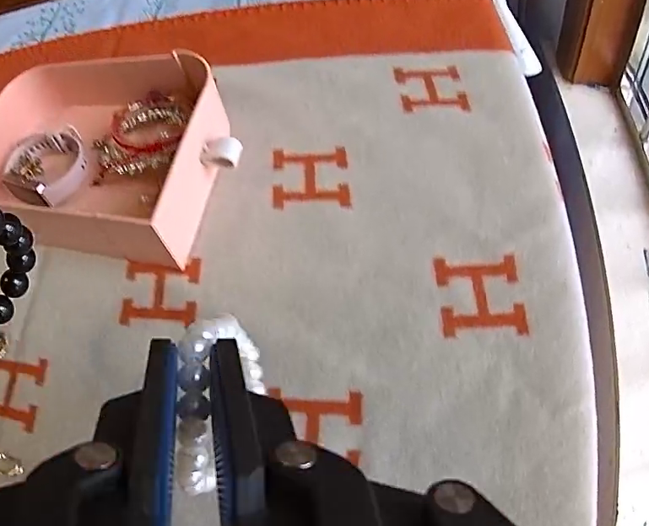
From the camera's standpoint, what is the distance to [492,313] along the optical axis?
256 millimetres

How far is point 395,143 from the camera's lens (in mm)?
312

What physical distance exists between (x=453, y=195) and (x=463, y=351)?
0.298 feet

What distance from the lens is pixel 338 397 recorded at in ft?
0.799

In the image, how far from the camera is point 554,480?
0.214 meters

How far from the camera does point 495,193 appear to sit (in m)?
0.289

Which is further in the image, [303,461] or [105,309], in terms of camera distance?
[105,309]

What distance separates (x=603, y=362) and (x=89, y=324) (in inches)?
25.18

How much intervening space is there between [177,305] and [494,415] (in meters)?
0.176

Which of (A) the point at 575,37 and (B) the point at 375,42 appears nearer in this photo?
(B) the point at 375,42

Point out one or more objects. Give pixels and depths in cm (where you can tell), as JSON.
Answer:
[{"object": "black bracelet", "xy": [8, 274]}, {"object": "white pearl bracelet", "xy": [196, 401]}, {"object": "white ring", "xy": [220, 151]}, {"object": "pink tray", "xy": [180, 219], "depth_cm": 27.2}]

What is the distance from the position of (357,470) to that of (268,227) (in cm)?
22.2

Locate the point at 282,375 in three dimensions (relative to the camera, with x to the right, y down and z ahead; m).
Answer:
(-0.019, 0.055, 0.251)

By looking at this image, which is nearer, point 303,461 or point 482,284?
point 303,461

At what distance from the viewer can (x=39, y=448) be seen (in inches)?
9.30

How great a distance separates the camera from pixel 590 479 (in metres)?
0.211

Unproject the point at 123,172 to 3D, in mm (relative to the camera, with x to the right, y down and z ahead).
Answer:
(-126, -57, 304)

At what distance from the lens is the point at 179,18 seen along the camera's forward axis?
40.1 cm
